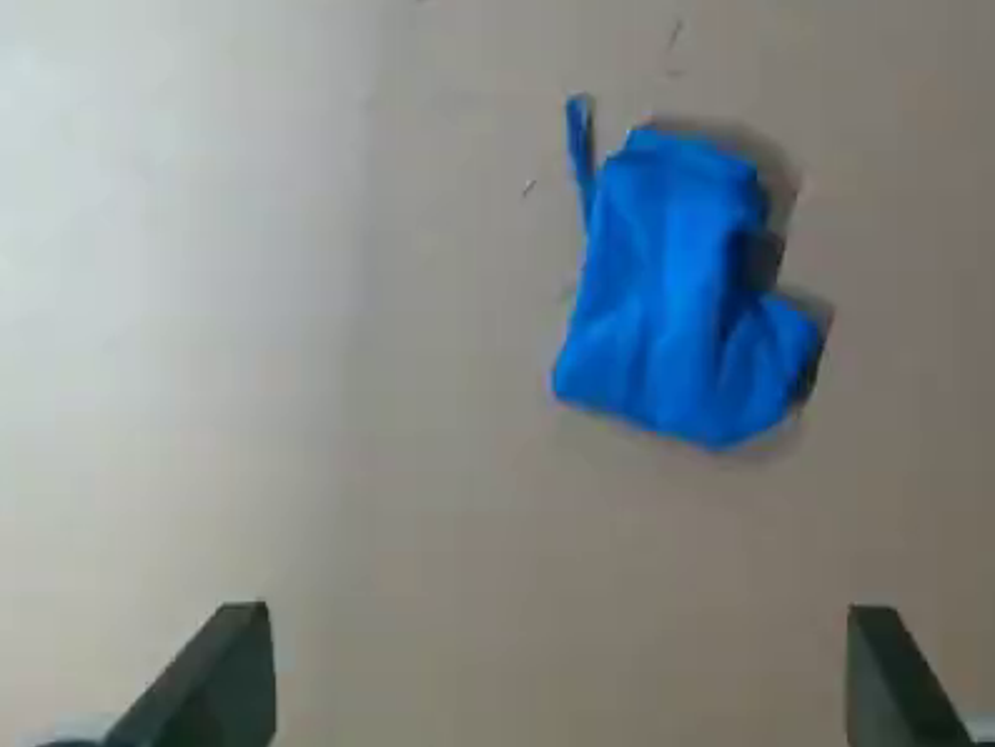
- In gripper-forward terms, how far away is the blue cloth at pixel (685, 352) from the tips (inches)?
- 12.1 in
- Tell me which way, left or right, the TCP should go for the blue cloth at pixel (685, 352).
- Right
